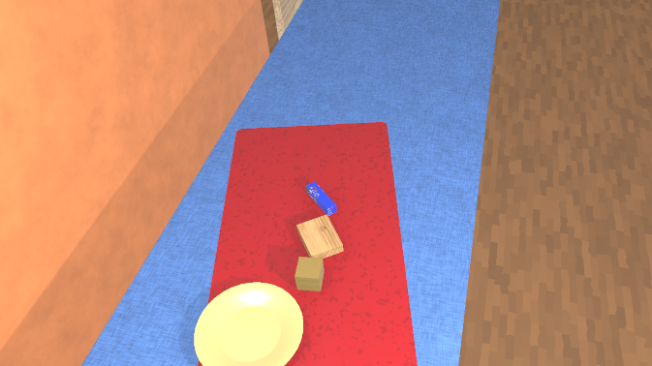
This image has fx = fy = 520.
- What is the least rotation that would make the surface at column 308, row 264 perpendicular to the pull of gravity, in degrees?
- Around 0°.
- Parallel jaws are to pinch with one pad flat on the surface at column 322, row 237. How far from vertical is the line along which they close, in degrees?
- Around 0°.
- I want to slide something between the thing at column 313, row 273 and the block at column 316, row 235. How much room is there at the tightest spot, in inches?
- Around 0.6 inches.
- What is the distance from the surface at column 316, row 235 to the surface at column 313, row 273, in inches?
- Around 3.7 inches.
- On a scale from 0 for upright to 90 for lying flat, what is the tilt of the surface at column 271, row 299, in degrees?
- Around 70°.
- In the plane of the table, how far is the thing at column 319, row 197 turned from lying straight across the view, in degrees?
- Around 57°.
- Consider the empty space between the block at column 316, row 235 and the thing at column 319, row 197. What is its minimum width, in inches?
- Around 0.4 inches.
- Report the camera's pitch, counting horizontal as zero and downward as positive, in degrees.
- Around 47°.
